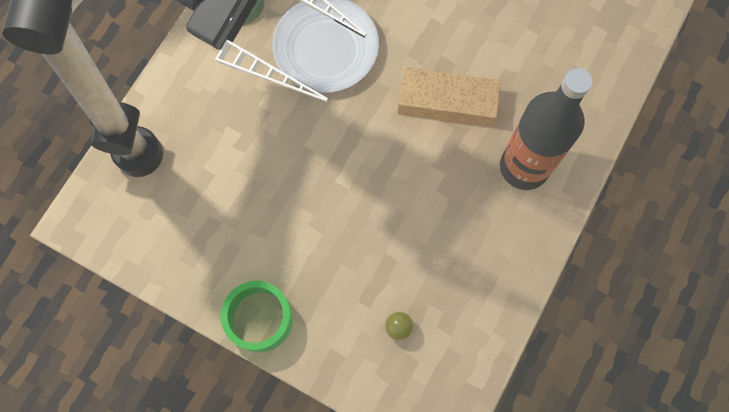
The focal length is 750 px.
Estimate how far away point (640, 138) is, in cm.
188.9
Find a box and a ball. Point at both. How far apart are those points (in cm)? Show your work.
Box: pixel (449, 97), depth ~ 111.1 cm
Ball: pixel (399, 325), depth ~ 102.1 cm
Difference in the image plane ~ 33.5 cm
Depth difference = 111.1 - 102.1 = 9.0 cm
Total distance = sqrt(difference in the image plane**2 + depth difference**2) = sqrt(33.5**2 + 9.0**2) = 34.7 cm
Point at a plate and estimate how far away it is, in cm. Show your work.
Location: (325, 45)
Edges: (272, 46), (377, 46)
Apparent span = 377 - 272 = 105 px
Real span ~ 16.2 cm
Distance from the camera = focal length * real span / apparent span = 750 * 16.2 / 105 = 115.7 cm
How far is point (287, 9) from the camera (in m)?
1.197
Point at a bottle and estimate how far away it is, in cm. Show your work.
Location: (546, 132)
Edges: (525, 110), (572, 145)
Apparent span = sqrt((572 - 525)**2 + (145 - 110)**2) = 59 px
Real span ~ 7.3 cm
Distance from the camera = focal length * real span / apparent span = 750 * 7.3 / 59 = 92.8 cm
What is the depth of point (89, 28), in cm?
198.6
